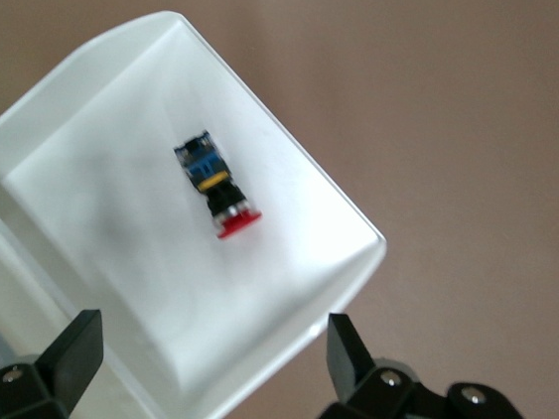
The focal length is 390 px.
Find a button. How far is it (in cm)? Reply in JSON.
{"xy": [219, 190], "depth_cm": 28.2}
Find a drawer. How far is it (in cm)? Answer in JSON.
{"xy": [103, 202], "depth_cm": 32.5}
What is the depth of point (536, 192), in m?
0.425
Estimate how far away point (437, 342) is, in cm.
42.8
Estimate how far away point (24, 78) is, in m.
0.499
